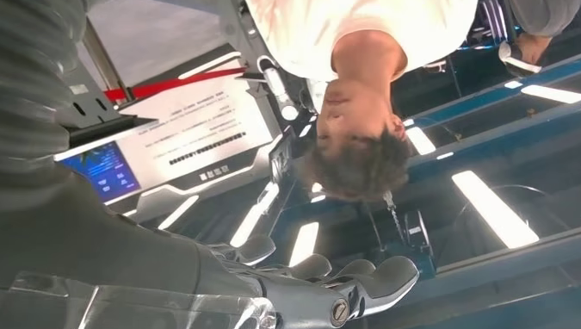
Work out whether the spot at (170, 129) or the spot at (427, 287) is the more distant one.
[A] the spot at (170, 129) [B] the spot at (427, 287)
A
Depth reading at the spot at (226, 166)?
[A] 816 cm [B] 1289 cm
A
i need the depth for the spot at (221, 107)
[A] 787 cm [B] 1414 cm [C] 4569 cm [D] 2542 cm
A
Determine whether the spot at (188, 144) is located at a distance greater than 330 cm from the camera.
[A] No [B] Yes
B
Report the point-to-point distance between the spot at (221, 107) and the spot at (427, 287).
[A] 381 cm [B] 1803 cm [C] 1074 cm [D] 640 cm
D
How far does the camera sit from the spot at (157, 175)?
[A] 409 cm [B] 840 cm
B
